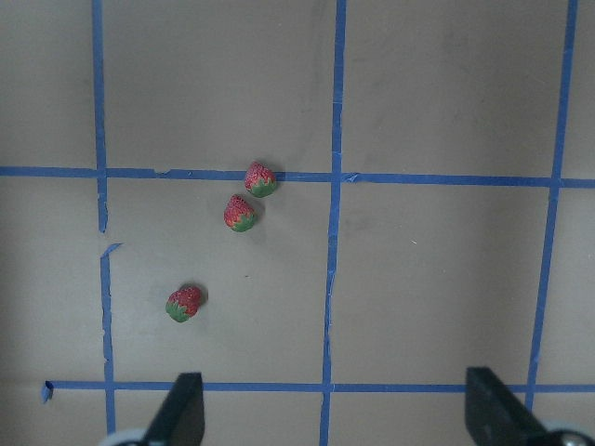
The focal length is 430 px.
front-most of the spot at pixel <500, 388>, the spot at pixel <37, 66> = the spot at pixel <500, 388>
the spot at pixel <535, 278> camera distance = 47.6 cm
depth reading for the spot at pixel <416, 426> = 50.0 cm
camera range to the spot at pixel <525, 183> = 46.0 cm
